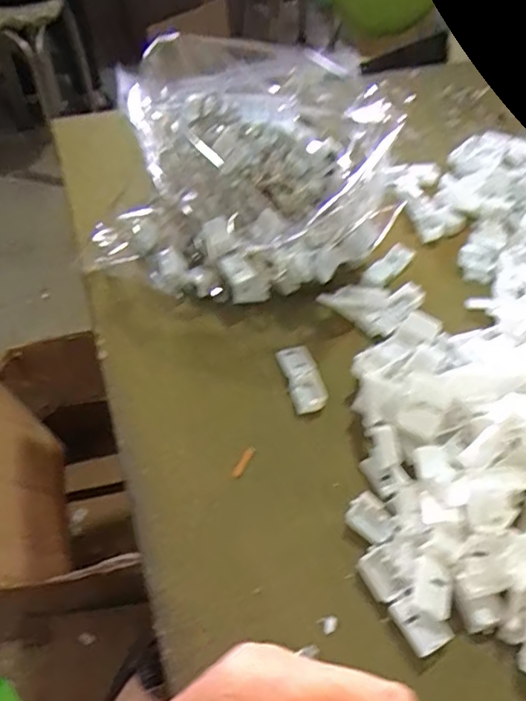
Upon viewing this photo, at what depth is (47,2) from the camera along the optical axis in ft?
4.53

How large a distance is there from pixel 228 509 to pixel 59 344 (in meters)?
0.68

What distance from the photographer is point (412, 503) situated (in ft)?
1.05

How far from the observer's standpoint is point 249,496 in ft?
1.11

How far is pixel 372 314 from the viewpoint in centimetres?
42.9

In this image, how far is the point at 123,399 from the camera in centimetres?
38.5

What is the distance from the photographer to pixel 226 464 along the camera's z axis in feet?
1.16

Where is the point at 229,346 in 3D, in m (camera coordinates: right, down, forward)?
(-0.025, -0.003, 0.418)

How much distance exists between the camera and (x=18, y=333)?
57.42 inches

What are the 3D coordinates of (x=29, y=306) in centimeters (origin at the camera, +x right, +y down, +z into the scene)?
(-61.9, -11.7, 147.4)

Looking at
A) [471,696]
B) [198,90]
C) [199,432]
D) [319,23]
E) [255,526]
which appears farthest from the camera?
[319,23]

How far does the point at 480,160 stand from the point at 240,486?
428 mm

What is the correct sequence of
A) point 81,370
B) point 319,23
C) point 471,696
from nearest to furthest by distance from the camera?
point 471,696, point 81,370, point 319,23

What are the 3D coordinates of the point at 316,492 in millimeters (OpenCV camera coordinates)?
(33, 87, 340)

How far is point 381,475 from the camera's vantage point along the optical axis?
13.46 inches

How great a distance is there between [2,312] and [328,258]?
125.7 centimetres

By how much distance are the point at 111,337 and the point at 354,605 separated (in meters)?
0.25

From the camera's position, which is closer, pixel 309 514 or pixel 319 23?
pixel 309 514

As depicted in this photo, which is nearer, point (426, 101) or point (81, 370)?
point (426, 101)

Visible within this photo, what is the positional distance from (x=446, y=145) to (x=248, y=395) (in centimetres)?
39.9

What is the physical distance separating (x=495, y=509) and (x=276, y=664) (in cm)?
17.2

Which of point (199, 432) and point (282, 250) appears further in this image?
point (282, 250)

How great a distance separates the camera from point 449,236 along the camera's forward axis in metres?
0.50
